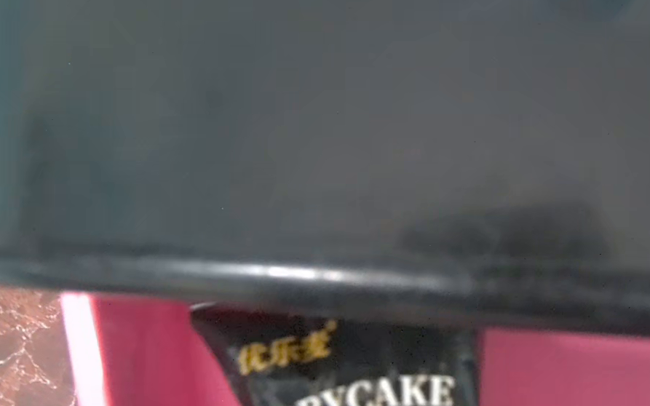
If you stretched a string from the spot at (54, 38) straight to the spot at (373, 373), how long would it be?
0.058m
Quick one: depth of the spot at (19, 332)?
0.296m
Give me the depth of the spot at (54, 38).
0.065m
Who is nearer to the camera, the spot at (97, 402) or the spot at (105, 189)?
the spot at (105, 189)
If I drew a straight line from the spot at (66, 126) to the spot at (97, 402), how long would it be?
0.044m
